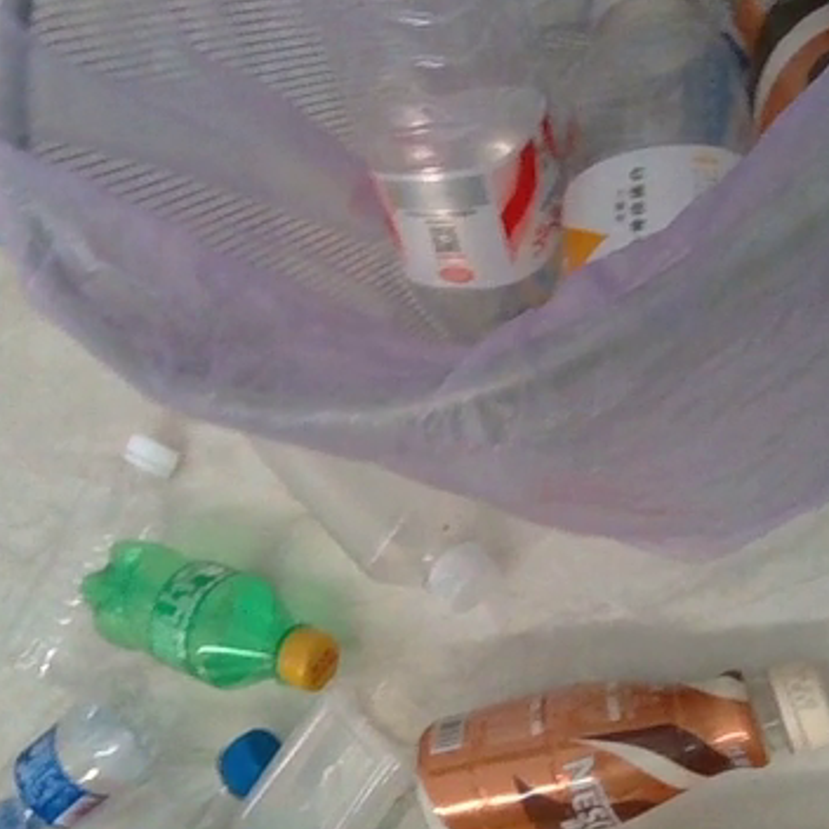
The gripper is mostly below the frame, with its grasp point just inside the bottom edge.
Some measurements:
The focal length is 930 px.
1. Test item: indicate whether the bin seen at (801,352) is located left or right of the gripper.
right
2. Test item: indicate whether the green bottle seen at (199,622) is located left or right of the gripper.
left
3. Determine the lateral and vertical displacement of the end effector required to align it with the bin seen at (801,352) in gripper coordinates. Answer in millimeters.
right: 60 / up: 25
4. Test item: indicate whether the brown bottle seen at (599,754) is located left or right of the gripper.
right
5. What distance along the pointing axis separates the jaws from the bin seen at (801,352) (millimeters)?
71
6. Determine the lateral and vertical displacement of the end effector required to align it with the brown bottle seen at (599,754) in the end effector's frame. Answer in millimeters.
right: 70 / down: 180
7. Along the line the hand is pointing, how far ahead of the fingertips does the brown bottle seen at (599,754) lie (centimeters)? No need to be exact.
20
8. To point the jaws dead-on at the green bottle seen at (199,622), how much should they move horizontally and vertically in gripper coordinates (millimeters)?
left: 110 / down: 202
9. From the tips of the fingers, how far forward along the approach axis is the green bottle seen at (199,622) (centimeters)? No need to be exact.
32
